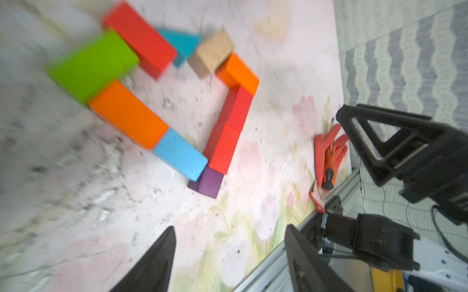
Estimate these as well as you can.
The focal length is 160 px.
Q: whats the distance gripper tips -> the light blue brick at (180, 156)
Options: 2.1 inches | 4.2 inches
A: 4.2 inches
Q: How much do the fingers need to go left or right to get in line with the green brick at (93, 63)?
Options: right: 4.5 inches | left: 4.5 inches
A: left: 4.5 inches
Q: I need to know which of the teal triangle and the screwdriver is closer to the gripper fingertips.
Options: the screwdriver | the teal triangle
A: the teal triangle
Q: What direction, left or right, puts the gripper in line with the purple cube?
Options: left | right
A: left
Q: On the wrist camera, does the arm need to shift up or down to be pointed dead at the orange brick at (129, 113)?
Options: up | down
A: up
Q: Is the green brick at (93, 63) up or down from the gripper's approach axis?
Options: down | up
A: up
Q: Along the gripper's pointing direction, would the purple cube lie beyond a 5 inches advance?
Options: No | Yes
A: No
